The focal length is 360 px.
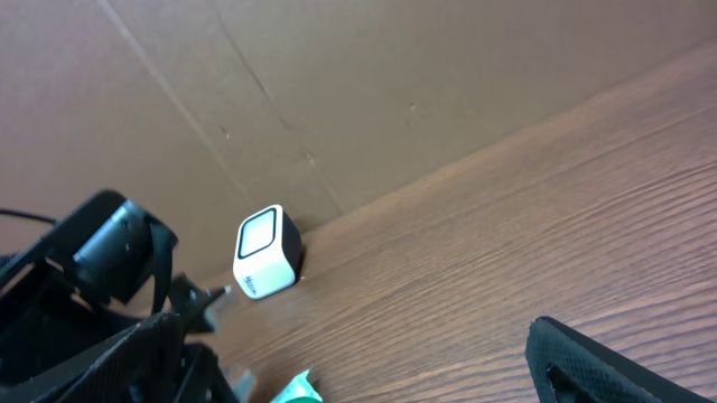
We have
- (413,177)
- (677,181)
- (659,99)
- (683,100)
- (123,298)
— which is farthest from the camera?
(413,177)

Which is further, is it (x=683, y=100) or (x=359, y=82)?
(x=359, y=82)

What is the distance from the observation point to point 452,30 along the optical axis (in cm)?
52.2

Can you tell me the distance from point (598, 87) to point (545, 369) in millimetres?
593

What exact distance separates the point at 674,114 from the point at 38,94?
0.926m

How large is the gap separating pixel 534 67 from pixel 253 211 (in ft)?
1.726

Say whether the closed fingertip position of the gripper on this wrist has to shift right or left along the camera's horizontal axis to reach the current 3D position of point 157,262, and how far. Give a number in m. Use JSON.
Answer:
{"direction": "left", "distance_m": 0.144}

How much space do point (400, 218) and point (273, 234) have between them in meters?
0.193

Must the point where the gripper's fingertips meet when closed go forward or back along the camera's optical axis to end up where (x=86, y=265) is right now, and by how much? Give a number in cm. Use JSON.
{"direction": "forward", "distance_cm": 13.9}

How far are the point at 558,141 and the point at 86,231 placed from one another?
0.532m

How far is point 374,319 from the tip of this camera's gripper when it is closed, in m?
0.306

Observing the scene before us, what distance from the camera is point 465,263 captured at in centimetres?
38.6

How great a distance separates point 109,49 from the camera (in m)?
0.567

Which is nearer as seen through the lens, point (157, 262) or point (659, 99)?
point (157, 262)

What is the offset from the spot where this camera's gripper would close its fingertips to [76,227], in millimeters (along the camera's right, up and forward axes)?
(-183, 17, 141)

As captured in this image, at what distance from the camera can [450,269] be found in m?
0.391

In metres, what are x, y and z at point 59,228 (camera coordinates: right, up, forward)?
(-0.189, -0.019, 0.231)

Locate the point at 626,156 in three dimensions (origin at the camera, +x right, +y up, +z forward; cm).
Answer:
(30.0, 4.8, 39.7)

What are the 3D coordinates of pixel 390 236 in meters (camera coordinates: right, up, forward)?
(0.050, -0.052, 0.513)

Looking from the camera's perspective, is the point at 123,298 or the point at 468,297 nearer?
the point at 123,298

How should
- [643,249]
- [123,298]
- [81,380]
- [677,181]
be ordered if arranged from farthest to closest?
[677,181] > [643,249] > [123,298] > [81,380]

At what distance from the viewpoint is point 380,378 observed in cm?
31.9

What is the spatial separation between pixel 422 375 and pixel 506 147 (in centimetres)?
38.3

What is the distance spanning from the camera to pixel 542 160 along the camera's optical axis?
18.71 inches

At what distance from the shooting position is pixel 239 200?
673 mm

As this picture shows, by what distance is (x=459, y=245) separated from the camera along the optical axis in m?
0.416

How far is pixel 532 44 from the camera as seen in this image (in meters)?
0.523
